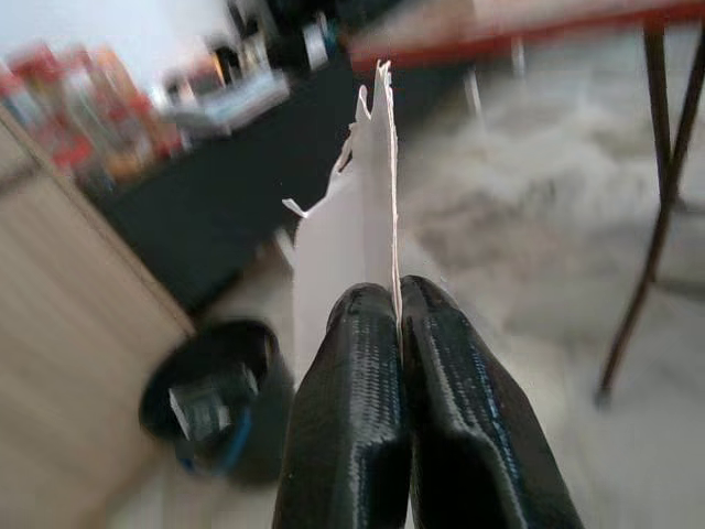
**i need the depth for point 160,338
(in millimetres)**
About 979 millimetres.

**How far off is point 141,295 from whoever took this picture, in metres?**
About 0.932 metres.

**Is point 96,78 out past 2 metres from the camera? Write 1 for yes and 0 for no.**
0

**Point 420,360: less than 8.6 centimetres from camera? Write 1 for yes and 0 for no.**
1

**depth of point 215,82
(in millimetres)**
About 1132 millimetres.

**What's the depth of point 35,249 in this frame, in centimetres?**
About 81.3 centimetres.

